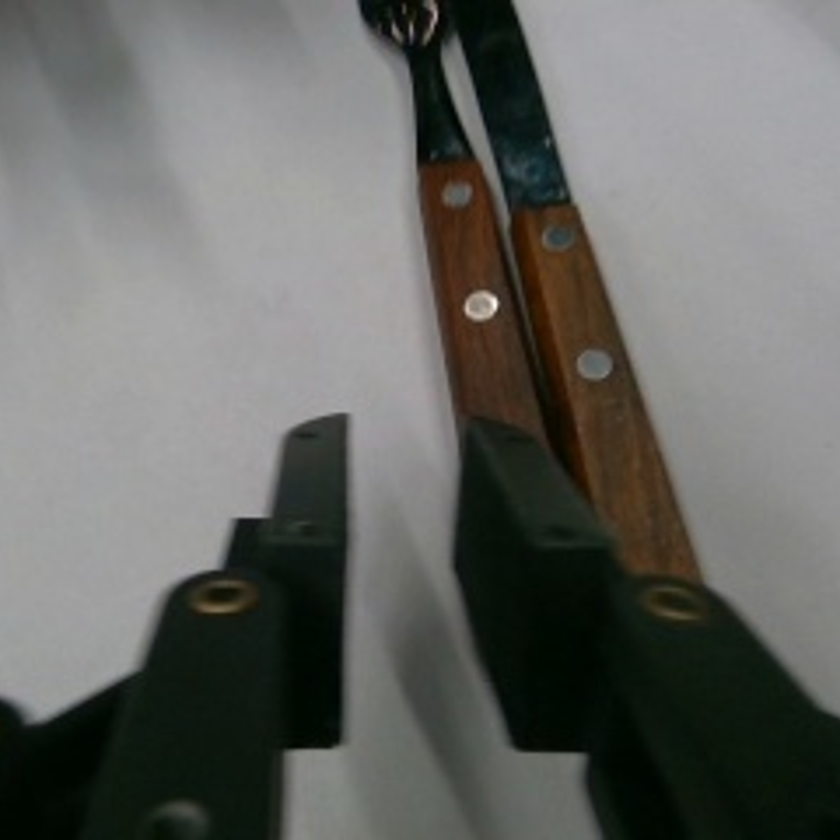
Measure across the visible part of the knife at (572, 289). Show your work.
Actual size ≈ 1.3 cm
Opposite edges: (528, 304), (601, 280)
Size in pixels = √((601 - 528)² + (304 - 280)²) = 77 px
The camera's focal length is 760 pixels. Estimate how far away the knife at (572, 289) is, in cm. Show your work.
Depth = focal length · actual size / size in pixels = 760 · 1.3 / 77 = 12.8 cm
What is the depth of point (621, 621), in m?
0.064
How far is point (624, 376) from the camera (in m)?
0.125
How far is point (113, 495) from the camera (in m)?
0.139
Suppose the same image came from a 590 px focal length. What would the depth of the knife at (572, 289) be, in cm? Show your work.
Depth = focal length · actual size / size in pixels = 590 · 1.3 / 77 = 10.0 cm
